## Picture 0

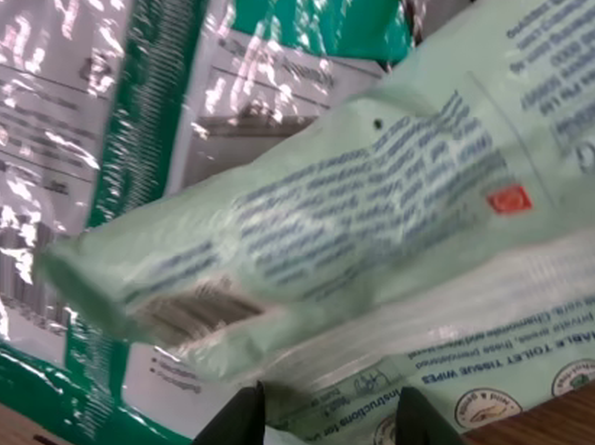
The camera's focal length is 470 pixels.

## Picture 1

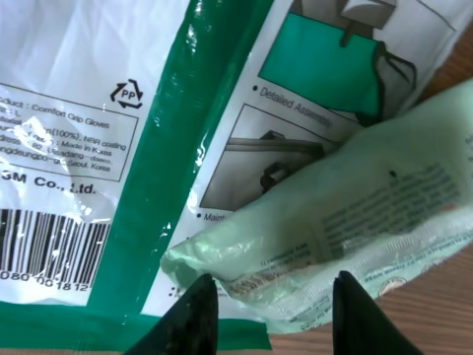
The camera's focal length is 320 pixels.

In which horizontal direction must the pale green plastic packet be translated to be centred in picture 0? Left.
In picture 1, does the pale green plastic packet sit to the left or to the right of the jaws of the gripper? Right.
